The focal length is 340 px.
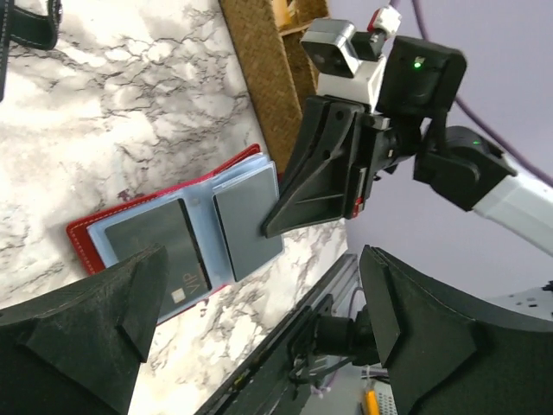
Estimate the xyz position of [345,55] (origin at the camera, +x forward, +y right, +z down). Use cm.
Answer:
(25.5, 5.0, -11.8)

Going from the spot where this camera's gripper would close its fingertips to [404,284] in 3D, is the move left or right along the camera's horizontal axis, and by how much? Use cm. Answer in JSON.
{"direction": "right", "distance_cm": 4.4}

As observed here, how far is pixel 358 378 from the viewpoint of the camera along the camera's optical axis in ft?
2.658

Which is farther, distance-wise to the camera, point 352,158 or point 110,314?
point 352,158

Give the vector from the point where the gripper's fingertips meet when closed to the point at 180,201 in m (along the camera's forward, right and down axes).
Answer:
(0.082, -0.061, -0.026)

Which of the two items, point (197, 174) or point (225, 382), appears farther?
point (225, 382)

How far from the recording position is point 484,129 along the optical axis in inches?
26.50

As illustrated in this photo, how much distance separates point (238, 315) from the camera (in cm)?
38.6

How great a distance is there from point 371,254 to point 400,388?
0.050 metres

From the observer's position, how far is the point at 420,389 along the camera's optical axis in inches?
3.50

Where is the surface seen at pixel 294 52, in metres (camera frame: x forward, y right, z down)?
(0.467, 0.020, -0.221)

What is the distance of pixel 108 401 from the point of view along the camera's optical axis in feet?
0.319

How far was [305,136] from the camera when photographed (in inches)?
11.42

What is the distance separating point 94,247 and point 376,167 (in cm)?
23.1

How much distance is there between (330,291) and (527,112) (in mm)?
510

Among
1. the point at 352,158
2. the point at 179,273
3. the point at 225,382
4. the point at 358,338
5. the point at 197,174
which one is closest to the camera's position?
the point at 179,273

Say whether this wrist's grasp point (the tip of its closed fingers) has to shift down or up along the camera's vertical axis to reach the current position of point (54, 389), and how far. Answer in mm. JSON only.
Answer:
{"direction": "down", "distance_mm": 21}

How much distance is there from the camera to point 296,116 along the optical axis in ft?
1.408

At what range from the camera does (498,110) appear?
2.161ft

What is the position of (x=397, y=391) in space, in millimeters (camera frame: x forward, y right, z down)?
(106, 37, 57)

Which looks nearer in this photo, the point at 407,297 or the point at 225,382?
the point at 407,297

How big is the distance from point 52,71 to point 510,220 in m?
0.414

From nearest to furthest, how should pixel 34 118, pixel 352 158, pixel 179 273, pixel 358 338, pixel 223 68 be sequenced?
pixel 34 118
pixel 179 273
pixel 352 158
pixel 223 68
pixel 358 338

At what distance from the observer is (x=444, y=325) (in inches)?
2.98

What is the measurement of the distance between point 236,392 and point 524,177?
0.375 m

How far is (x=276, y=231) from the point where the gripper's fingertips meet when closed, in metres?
0.131

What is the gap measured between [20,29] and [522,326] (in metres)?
0.269
